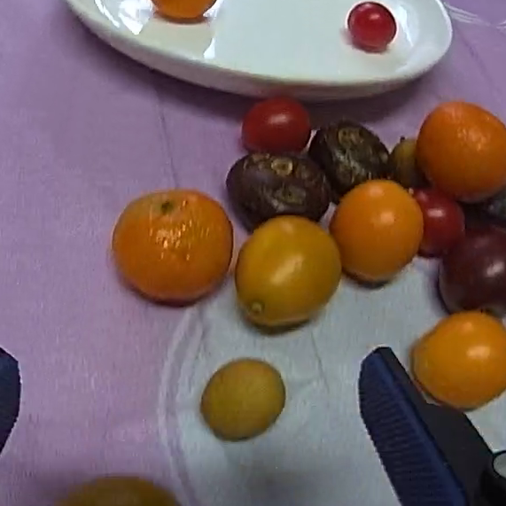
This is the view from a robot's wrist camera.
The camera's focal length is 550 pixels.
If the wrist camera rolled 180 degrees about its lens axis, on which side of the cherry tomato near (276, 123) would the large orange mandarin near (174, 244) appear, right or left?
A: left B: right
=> B
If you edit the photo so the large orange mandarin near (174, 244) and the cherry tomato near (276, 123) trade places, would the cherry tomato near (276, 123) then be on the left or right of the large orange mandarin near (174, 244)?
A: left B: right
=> A
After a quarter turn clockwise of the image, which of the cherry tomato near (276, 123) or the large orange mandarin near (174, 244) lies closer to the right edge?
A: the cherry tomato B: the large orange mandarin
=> A
